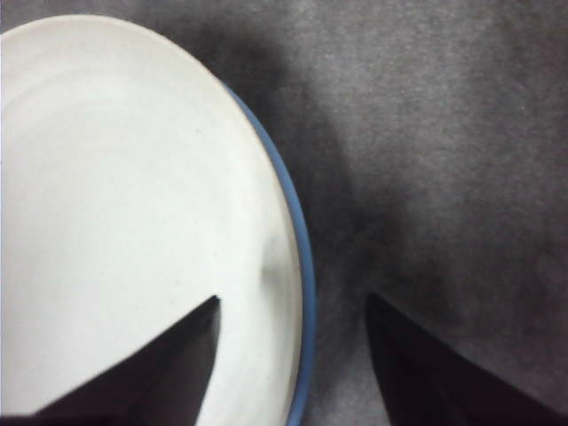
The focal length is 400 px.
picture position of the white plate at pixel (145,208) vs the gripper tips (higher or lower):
higher
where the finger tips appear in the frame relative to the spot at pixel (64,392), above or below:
above
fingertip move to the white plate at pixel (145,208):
left by 0.061 metres; up by 0.014 metres; forward by 0.050 metres
